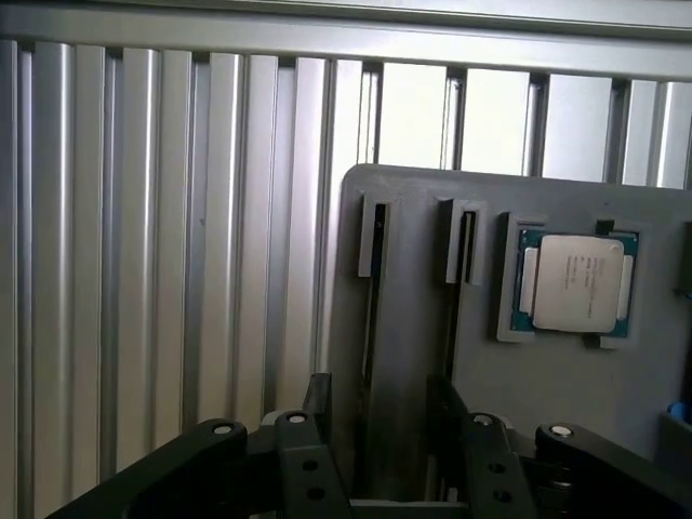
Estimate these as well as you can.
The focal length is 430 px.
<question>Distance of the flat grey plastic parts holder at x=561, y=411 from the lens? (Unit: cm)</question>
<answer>20.2 cm</answer>
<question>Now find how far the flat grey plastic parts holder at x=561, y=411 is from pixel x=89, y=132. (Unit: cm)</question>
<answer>26.1 cm</answer>
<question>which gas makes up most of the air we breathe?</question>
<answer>nitrogen</answer>
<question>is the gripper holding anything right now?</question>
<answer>no, there's nothing held between its black fingers.</answer>
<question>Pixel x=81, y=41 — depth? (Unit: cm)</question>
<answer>19.7 cm</answer>
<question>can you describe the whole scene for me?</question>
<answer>a grey plastic fixture sits on a ridged, silvery metal surface, with a computer chip resting in a recess on the right. the black fingers of a gripper reach in from the bottom edge. bright light reflects off the metal near the top.</answer>
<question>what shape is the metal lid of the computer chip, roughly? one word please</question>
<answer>square</answer>
